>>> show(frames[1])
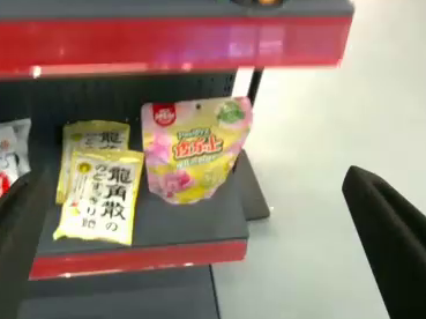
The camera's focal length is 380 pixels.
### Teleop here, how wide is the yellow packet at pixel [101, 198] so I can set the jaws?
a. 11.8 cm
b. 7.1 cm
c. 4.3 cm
a

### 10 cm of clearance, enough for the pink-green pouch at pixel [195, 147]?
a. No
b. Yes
a

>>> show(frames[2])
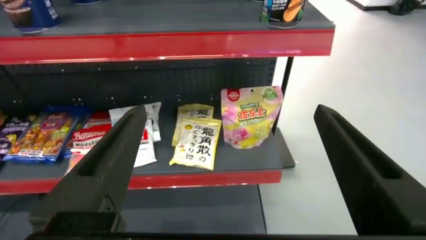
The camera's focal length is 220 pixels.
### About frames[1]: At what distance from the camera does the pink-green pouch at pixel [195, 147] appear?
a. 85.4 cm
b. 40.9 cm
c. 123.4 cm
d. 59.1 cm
d

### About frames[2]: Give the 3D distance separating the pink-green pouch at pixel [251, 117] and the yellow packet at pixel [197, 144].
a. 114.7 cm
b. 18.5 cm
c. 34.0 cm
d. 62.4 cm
b

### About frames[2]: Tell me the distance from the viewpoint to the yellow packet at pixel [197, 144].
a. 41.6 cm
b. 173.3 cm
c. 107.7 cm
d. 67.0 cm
d

